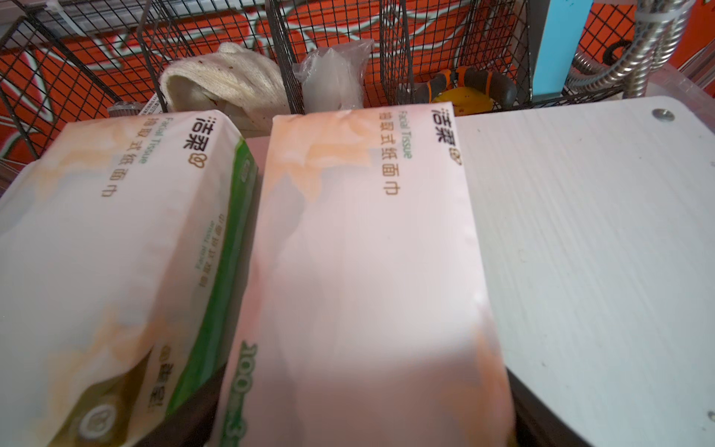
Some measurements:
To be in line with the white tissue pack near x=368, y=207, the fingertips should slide 0.1 inches to the right.
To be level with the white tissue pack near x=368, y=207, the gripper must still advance 0.4 inches.
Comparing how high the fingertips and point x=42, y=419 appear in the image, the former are higher.
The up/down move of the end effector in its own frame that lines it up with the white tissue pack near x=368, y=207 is 2.1 inches up.
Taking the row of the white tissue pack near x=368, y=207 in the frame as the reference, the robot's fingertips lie below it.
